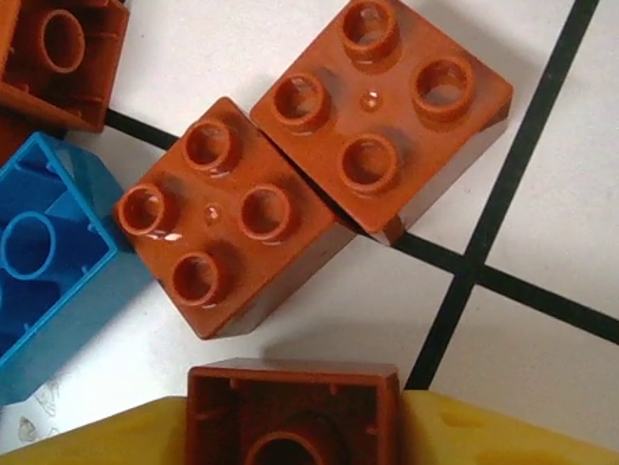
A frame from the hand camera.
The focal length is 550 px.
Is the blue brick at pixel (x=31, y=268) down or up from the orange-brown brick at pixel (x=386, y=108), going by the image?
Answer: down
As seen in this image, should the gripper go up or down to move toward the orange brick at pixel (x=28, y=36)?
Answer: up
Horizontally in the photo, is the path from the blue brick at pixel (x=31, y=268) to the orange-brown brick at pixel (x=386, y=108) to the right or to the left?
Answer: right
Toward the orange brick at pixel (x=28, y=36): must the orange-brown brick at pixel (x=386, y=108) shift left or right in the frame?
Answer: left
